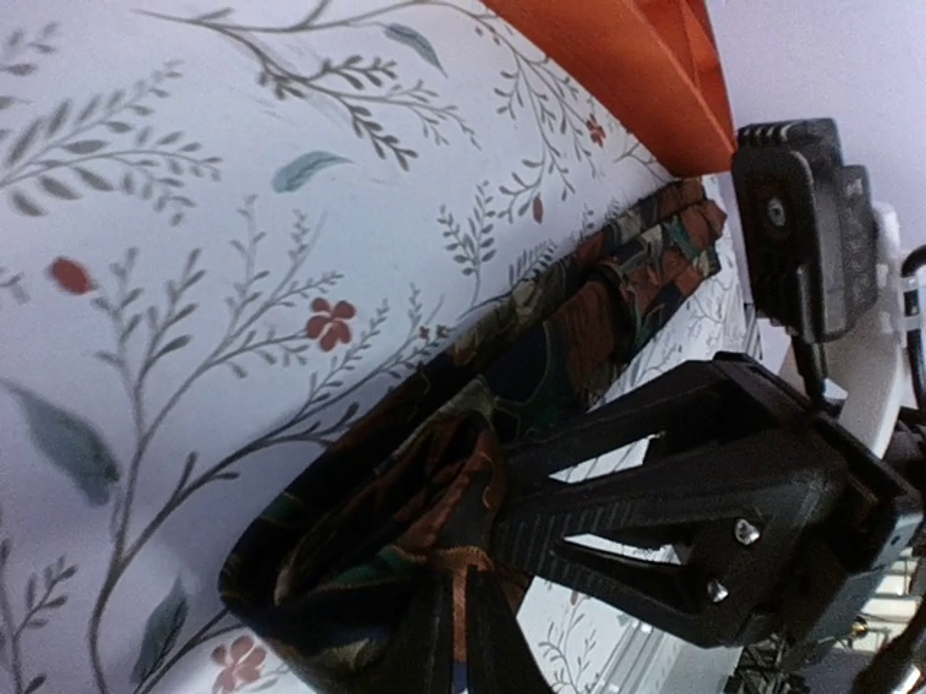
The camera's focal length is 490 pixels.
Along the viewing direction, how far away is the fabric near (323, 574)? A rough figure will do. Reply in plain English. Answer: It's roughly 9 centimeters from the lens.
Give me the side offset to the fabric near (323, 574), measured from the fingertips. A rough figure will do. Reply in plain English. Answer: 3 centimeters left, approximately.
